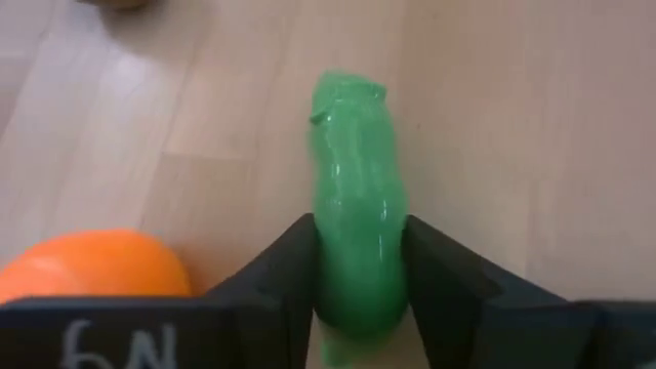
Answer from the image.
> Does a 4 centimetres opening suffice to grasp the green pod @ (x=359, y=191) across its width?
Yes
